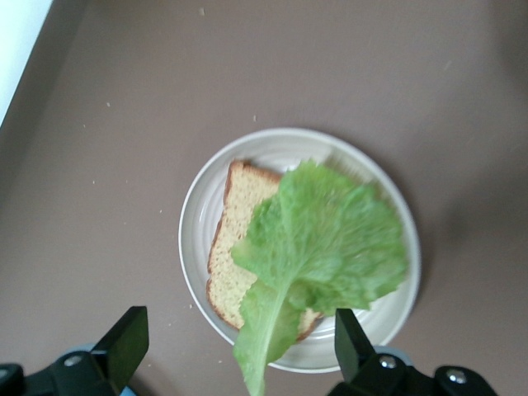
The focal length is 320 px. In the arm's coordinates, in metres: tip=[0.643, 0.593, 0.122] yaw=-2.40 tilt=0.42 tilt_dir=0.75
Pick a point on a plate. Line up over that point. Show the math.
Plate: pixel (277, 148)
Going straight down, the gripper lands at: (291, 270)
Offset right in the picture ≈ -0.022 m
Offset up in the picture ≈ 0.088 m
Picture right, in the arm's axes = (cos(yaw), sin(yaw)) = (cos(-2.40), sin(-2.40)) = (-0.737, -0.675)
Picture up, in the arm's axes = (-sin(yaw), cos(yaw)) = (0.675, -0.737)
Move = offset right · picture right + offset up · picture up = -0.022 · (-0.737, -0.675) + 0.088 · (0.675, -0.737) = (0.076, -0.050) m
Goal = tip + move = (0.643, 0.593) + (0.076, -0.050) = (0.719, 0.543) m
Length of the move = √(0.076² + (-0.050)²) = 0.091 m
Lined up already (within 0.02 m)? 0.091 ≥ 0.02, so no
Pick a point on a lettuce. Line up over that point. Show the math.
Lettuce: pixel (323, 249)
Going straight down, the gripper lands at: (291, 270)
Offset right in the picture ≈ 0.021 m
Offset up in the picture ≈ 0.016 m
Picture right, in the arm's axes = (cos(yaw), sin(yaw)) = (cos(-2.40), sin(-2.40)) = (-0.737, -0.675)
Picture up, in the arm's axes = (-sin(yaw), cos(yaw)) = (0.675, -0.737)
Move = offset right · picture right + offset up · picture up = 0.021 · (-0.737, -0.675) + 0.016 · (0.675, -0.737) = (-0.005, -0.026) m
Goal = tip + move = (0.643, 0.593) + (-0.005, -0.026) = (0.638, 0.567) m
Length of the move = √((-0.005)² + (-0.026)²) = 0.026 m
Lined up already (within 0.02 m)? 0.026 ≥ 0.02, so no
